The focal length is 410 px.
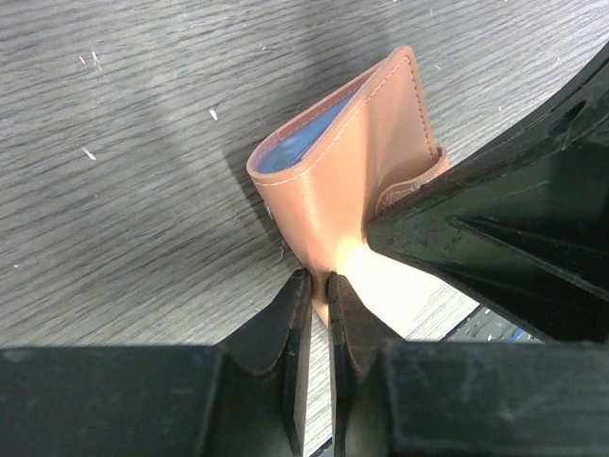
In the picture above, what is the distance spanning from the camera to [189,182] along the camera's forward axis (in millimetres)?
124

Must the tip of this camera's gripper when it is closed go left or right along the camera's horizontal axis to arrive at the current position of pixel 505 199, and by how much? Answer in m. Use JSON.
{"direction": "right", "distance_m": 0.050}

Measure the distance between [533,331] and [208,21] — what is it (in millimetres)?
127

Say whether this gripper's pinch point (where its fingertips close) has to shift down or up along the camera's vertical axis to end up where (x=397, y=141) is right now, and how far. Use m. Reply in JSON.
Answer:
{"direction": "up", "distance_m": 0.049}

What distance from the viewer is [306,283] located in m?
0.13

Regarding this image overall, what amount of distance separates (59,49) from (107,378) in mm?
91

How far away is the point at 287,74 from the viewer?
0.428 ft

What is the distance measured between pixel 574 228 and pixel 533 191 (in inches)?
0.56

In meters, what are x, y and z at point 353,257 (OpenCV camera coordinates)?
(0.017, 0.010, 0.145)

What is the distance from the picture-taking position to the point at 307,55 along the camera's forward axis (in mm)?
132

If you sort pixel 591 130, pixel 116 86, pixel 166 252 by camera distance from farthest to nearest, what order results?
pixel 166 252, pixel 116 86, pixel 591 130

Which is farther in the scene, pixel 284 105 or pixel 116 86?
pixel 284 105

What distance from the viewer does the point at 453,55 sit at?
172 mm

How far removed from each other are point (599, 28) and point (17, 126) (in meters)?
0.30

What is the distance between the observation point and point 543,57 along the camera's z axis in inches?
8.37

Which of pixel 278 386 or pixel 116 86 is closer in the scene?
pixel 278 386

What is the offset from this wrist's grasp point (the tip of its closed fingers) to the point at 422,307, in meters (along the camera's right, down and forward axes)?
(0.060, 0.025, 0.073)

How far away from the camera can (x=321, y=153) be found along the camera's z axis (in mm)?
118

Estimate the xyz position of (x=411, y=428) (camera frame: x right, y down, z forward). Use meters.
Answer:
(0.008, 0.015, 0.031)

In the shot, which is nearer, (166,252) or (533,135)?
(533,135)

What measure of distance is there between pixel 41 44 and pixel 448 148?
15.9cm

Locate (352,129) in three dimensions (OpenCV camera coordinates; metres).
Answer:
(0.015, -0.030, 0.125)

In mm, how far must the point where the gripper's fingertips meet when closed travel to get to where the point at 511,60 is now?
149

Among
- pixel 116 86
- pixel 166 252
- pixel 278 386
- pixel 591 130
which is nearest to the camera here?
pixel 278 386

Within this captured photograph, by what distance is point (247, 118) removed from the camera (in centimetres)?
12.8

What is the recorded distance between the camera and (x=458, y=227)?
0.397 ft

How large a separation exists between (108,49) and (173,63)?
0.63 inches
